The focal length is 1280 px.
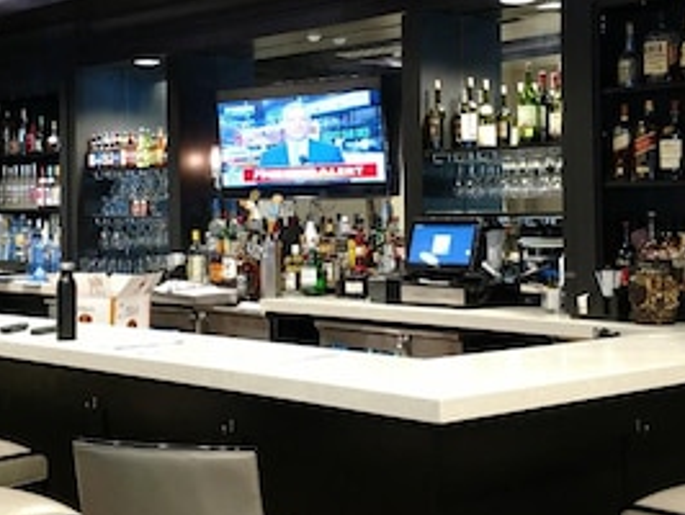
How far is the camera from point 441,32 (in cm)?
619

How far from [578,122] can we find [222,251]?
2821 mm

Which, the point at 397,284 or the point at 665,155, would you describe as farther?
the point at 397,284

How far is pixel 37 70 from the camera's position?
8528 mm

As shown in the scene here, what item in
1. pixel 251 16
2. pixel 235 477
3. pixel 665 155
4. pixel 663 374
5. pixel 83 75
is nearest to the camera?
pixel 235 477

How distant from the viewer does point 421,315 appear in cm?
568

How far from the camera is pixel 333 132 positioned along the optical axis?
22.6 feet

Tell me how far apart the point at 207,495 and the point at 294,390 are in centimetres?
57

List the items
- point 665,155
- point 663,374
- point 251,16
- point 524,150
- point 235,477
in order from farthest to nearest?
1. point 251,16
2. point 524,150
3. point 665,155
4. point 663,374
5. point 235,477

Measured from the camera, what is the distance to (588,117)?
5.17 meters

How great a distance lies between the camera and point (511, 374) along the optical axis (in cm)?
332

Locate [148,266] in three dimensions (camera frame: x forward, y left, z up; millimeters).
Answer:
(8083, 1228, -54)

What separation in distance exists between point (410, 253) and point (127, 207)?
289 cm

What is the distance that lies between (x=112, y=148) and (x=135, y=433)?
4.56 m

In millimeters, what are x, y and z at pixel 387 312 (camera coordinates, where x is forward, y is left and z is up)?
(5830, -201, -246)

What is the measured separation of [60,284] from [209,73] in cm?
376

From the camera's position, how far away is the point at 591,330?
190 inches

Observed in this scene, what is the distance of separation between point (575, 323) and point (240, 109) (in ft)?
10.1

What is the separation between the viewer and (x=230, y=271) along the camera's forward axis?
7.11 metres

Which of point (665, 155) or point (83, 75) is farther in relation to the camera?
point (83, 75)

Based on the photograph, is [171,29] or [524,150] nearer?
[524,150]

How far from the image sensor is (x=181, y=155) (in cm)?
769

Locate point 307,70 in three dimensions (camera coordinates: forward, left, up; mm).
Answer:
(8374, 229, 1230)
